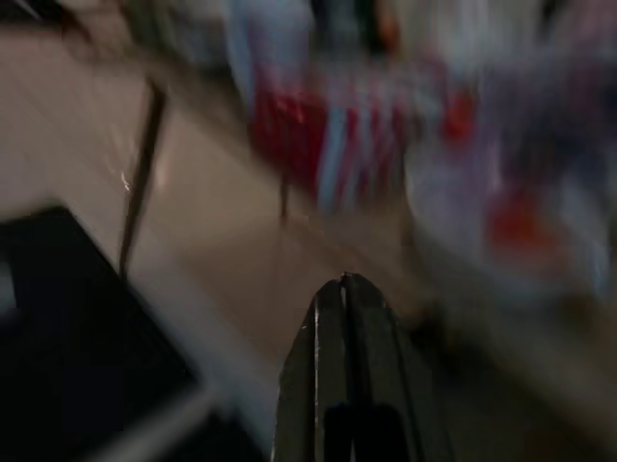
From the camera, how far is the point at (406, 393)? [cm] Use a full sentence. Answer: Relative to the camera, the point at (406, 393) sits at a depth of 7.0 cm.
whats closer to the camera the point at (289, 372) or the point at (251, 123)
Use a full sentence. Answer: When the point at (289, 372) and the point at (251, 123) are compared by distance to the camera, the closer is the point at (289, 372).
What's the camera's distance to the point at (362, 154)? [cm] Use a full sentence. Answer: Measured from the camera, the point at (362, 154) is 37.7 cm away.
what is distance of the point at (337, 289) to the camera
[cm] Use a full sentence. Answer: The estimated depth of the point at (337, 289) from the camera is 9.4 cm.
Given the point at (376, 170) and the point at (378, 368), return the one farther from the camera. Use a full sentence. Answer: Of the point at (376, 170) and the point at (378, 368), the more distant from the viewpoint is the point at (376, 170).
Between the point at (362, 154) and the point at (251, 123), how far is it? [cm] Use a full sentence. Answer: As the crow flies, the point at (251, 123) to the point at (362, 154) is 14.7 cm.
